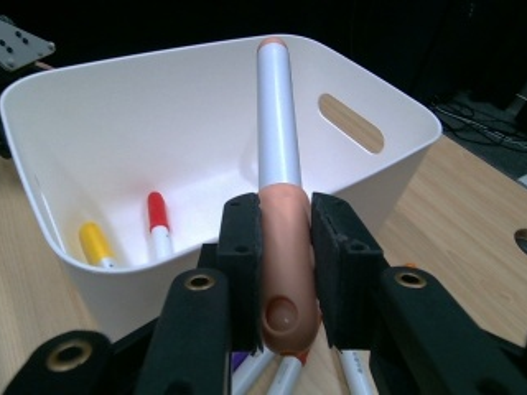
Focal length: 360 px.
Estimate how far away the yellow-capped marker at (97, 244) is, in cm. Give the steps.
Actual span ≈ 2.1 cm
Opposite edges: (82, 250), (107, 241)
Span in the image = √((107 − 82)² + (250 − 241)²) = 27 px
Depth = focal length × actual span ÷ span in the image = 360 × 2.1 ÷ 27 = 28.0 cm
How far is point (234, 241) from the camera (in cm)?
7.7
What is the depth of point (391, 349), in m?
0.066
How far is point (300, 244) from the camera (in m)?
0.094
